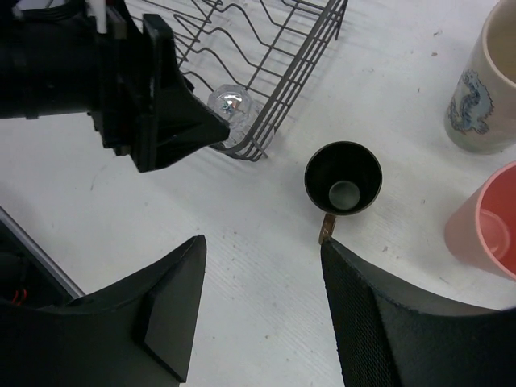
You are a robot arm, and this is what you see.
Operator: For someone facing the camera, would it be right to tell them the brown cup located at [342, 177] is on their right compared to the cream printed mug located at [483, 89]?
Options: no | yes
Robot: yes
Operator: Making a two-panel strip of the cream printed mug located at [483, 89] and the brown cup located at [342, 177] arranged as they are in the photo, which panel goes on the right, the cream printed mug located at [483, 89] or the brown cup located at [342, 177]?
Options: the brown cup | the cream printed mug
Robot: the cream printed mug
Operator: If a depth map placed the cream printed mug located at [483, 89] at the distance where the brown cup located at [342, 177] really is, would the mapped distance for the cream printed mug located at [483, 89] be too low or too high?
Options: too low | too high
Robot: too high
